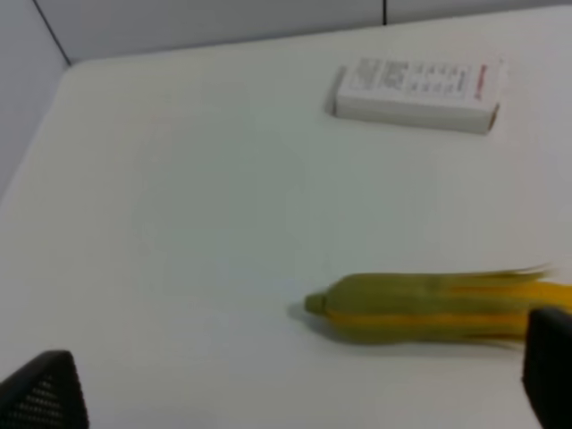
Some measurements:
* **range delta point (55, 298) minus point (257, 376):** 6.2 cm
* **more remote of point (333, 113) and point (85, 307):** point (333, 113)
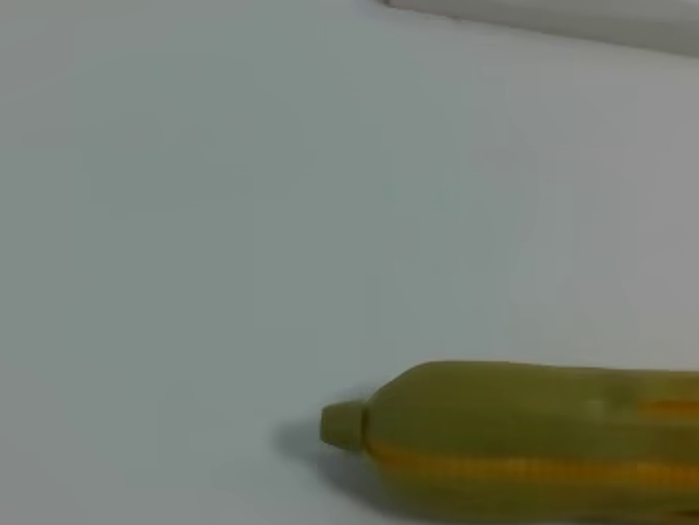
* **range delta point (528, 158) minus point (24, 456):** 8.6 cm
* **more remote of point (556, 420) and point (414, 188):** point (414, 188)
